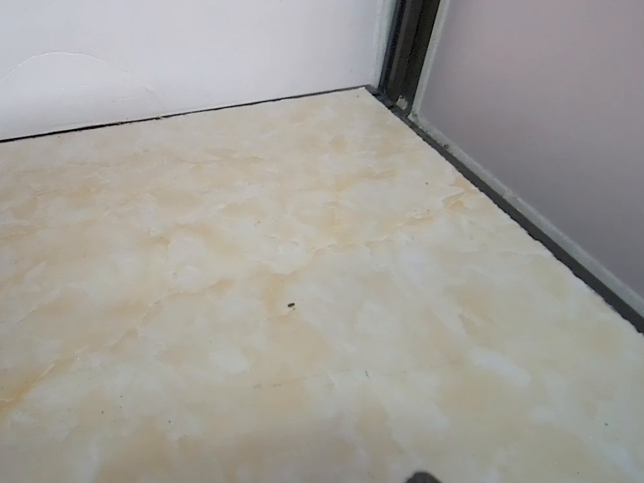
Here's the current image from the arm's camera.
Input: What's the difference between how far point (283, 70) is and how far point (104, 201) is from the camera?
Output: 188 mm.
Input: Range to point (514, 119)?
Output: 420 mm.
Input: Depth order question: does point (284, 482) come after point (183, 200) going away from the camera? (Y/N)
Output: N.
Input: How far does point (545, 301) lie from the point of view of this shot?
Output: 280 mm.
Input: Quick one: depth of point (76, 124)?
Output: 412 mm.
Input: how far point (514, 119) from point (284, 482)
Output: 343 mm.
